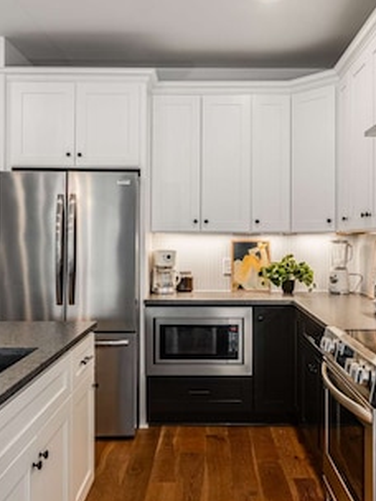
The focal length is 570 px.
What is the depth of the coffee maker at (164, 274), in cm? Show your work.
Edge pixels: (164, 249), (164, 294)
Real size ≈ 34.4 cm
Apparent size = 294 − 249 = 45 px
Depth = focal length × real size / apparent size = 570 × 34.4 / 45 = 435.7 cm
